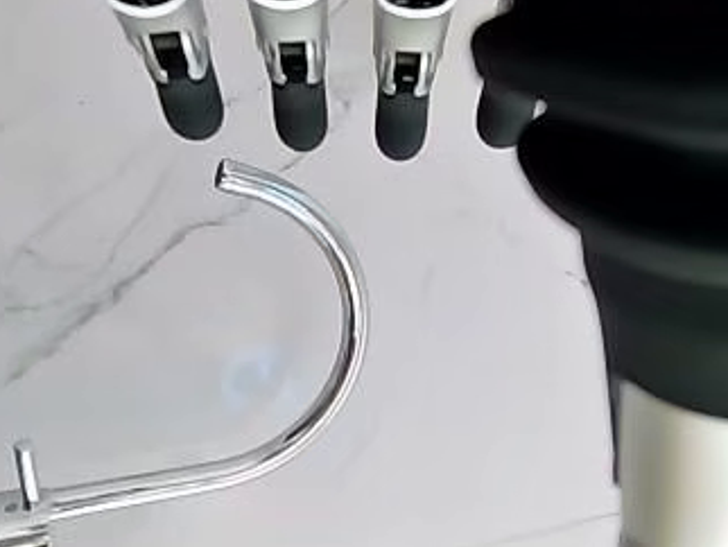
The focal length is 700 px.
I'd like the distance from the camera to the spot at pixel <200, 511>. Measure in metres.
Estimated at 0.556 metres.

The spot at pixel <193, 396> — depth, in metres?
It's about 0.560 metres away.

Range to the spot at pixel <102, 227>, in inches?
Depth: 21.4 inches.

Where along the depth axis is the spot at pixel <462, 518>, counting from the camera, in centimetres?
Somewhere near 62.9 centimetres.

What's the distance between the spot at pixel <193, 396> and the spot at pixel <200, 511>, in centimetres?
About 9.0 centimetres, straight-line.

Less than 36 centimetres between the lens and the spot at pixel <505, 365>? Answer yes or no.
no

